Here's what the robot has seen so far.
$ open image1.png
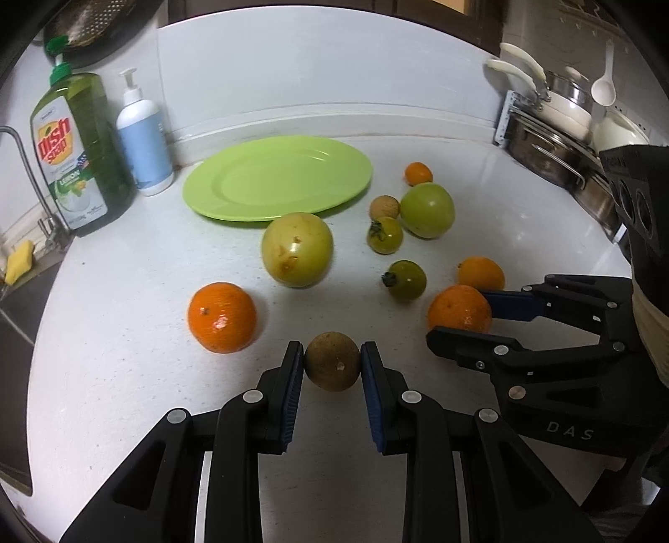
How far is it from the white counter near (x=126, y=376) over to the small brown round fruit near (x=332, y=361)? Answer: ~14.5 cm.
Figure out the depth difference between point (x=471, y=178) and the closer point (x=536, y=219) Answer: ~5.3 cm.
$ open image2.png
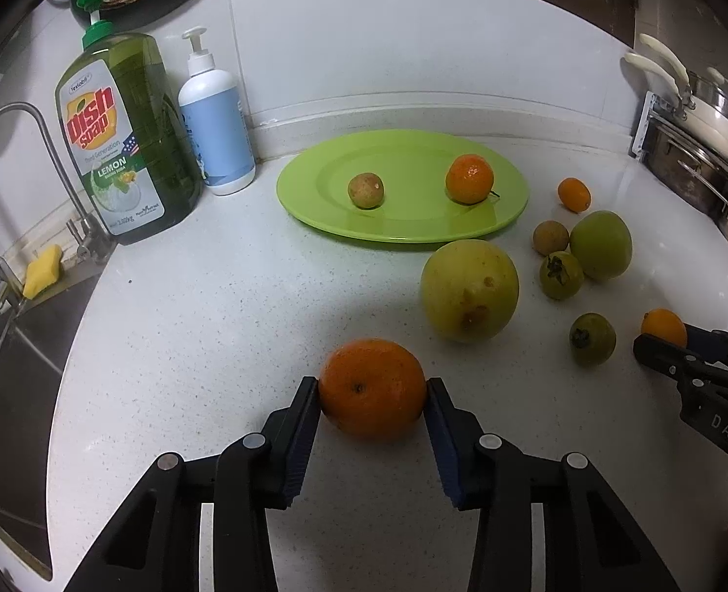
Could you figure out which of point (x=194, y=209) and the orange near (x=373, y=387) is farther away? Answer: Point (x=194, y=209).
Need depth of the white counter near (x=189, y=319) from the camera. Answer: ~17.1 cm.
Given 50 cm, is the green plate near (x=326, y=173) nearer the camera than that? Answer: Yes.
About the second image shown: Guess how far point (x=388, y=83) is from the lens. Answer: ~30.5 cm.
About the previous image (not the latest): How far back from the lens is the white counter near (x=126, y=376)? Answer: ~12.5 cm.
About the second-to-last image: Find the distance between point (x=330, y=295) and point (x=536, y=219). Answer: ~32.4 cm.
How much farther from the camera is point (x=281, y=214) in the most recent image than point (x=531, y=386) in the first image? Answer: 17.7 cm.
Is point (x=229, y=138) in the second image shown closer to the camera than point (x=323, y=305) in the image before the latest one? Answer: No.
